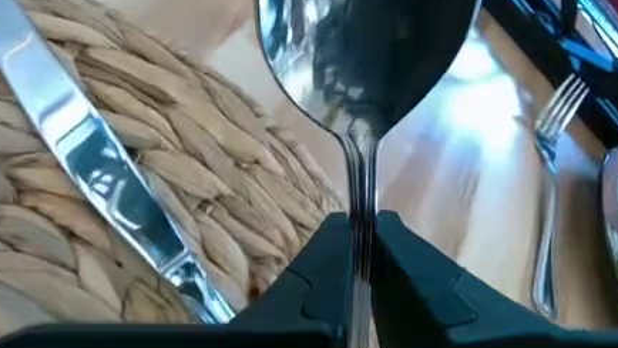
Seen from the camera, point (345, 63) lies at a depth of 0.097 metres.
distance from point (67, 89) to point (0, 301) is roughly 0.071 metres
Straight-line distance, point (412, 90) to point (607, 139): 0.406 metres.
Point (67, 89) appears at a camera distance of 0.158 metres.
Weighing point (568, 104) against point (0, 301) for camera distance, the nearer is point (0, 301).
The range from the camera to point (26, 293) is 0.140 metres.
